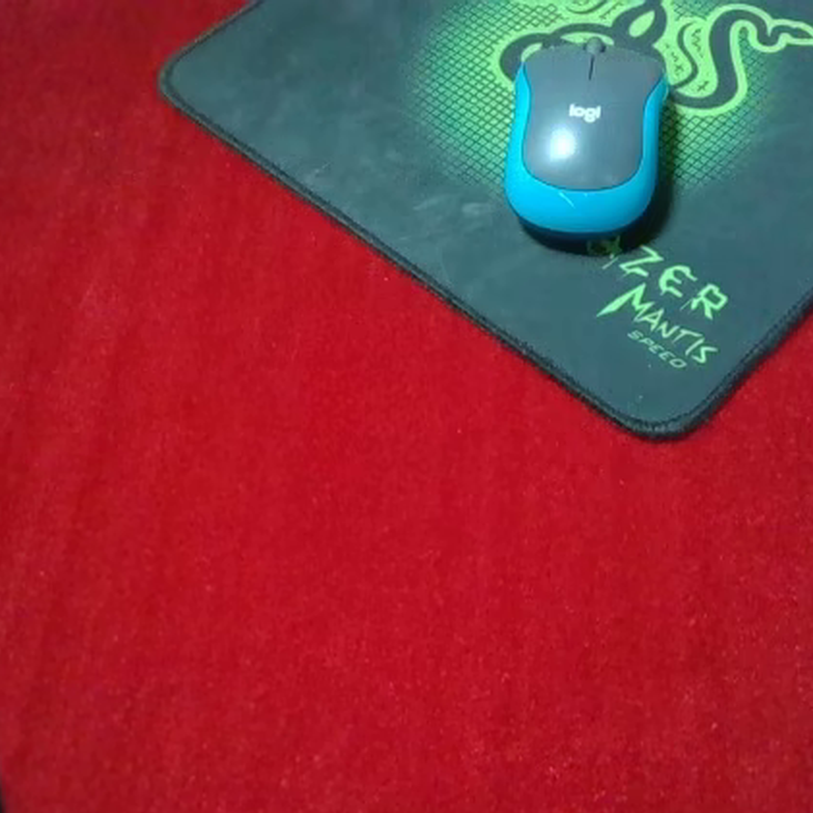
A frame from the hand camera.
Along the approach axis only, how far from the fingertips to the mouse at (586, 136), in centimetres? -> about 32.8 cm
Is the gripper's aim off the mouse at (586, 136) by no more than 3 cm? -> no
